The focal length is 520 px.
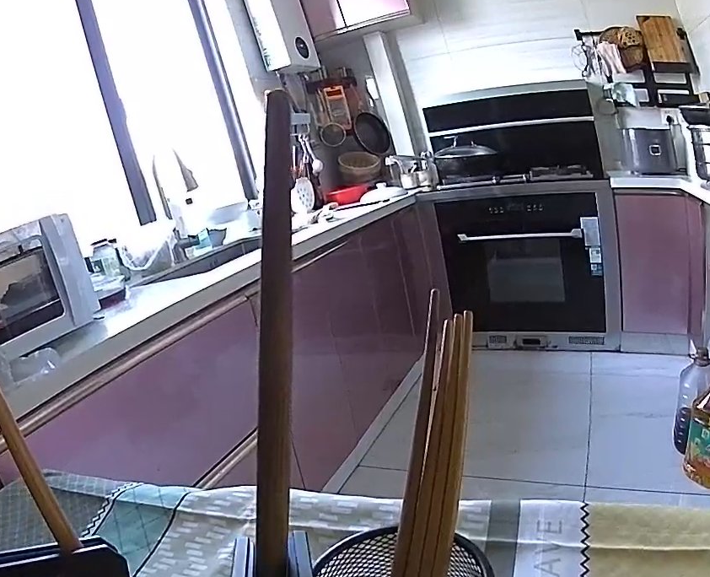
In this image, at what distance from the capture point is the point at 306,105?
8.600ft

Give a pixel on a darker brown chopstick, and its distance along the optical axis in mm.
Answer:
[275,348], 90 mm

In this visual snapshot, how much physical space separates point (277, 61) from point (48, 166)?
1.314 m

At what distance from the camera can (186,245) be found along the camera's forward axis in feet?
5.461

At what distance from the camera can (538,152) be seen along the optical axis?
2416mm

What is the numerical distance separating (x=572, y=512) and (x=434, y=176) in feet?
7.994

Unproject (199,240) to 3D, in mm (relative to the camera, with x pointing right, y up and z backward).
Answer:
(-526, 178, -1739)

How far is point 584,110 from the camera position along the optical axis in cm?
230.9

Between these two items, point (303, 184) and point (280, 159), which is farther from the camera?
point (303, 184)

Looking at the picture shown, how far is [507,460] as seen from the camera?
1582 millimetres

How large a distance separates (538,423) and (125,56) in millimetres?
2105

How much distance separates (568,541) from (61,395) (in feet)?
2.464

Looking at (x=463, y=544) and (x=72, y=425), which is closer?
(x=463, y=544)

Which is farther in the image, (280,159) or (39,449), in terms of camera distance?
(39,449)

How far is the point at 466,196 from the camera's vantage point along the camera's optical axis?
2.282 metres

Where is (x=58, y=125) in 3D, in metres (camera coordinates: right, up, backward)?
(-0.941, 0.612, -1.487)

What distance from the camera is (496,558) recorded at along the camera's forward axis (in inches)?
11.91

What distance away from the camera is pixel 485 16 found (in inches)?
96.49
